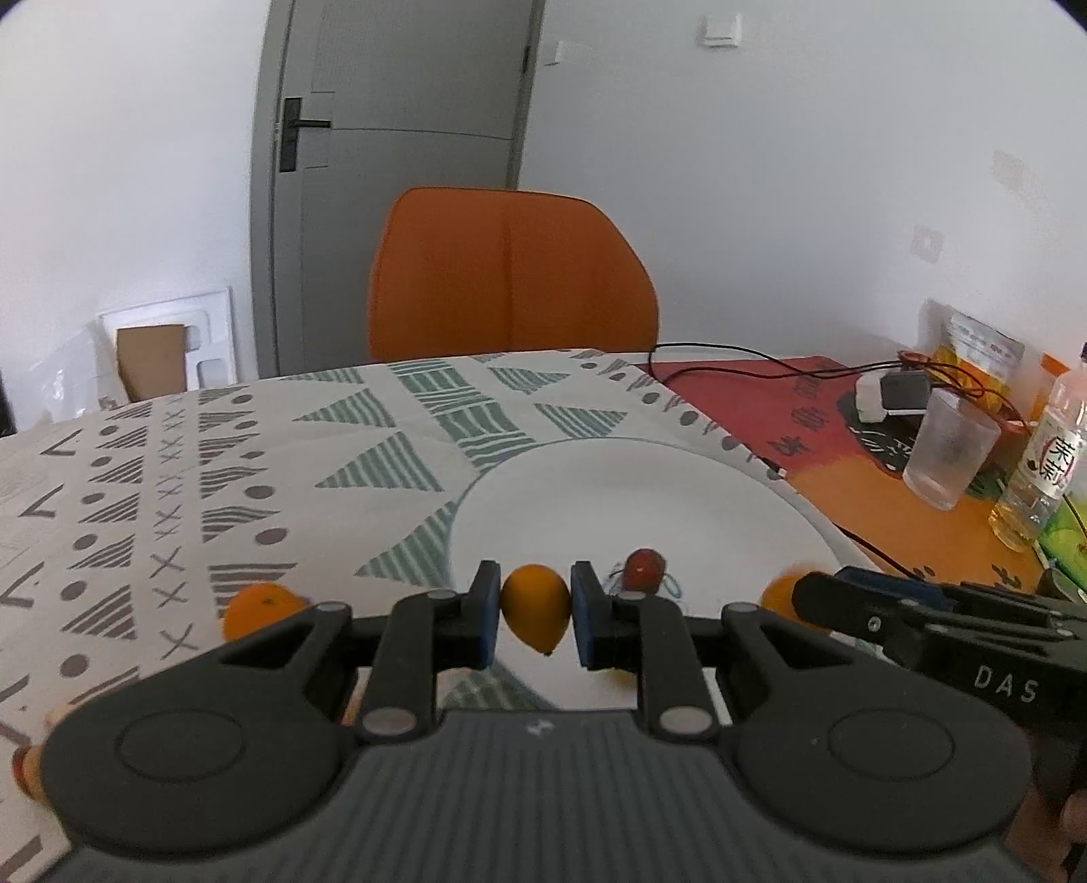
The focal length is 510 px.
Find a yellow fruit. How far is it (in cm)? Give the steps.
Location: (534, 593)
Opposite edges: (517, 636), (556, 572)
Span in pixels = sqrt((556 - 517)**2 + (636 - 572)**2) = 75 px
Real span ~ 2.1 cm
Distance from the camera = focal length * real span / span in pixels = 510 * 2.1 / 75 = 14.3 cm
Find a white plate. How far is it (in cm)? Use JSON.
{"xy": [594, 501], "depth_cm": 29.6}
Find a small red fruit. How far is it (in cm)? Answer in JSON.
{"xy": [643, 571], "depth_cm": 24.2}
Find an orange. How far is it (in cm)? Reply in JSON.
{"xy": [258, 605], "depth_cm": 17.9}
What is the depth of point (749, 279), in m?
0.921
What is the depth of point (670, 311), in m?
1.137
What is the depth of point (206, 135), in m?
1.009
